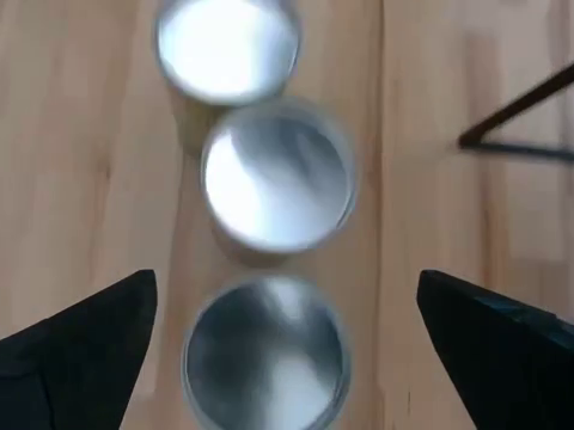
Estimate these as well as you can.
pixel (29, 355) camera depth ... 5.7 centimeters
depth reading for pixel (495, 48) ... 31.7 centimeters
pixel (29, 355)–pixel (495, 48) distance ... 36.4 centimeters
pixel (514, 289) camera depth ... 28.0 centimeters
larger camera distance pixel (462, 344) or pixel (194, 62) ... Pixel (194, 62)
